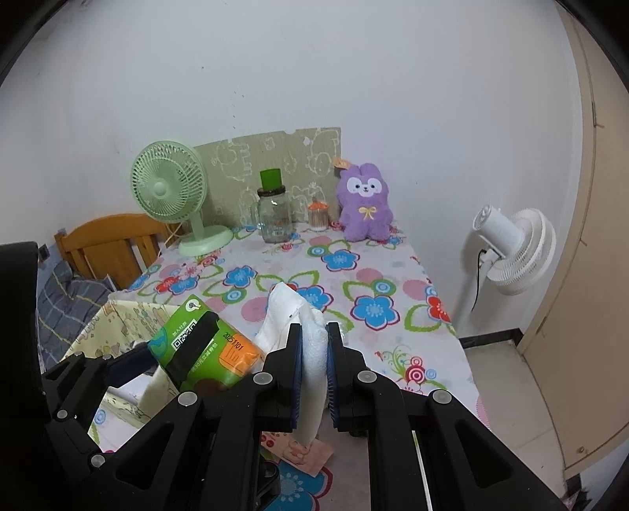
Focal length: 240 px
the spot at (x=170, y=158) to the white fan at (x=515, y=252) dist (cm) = 93.1
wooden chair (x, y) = (x=114, y=244)
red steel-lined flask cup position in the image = No red steel-lined flask cup in this image.
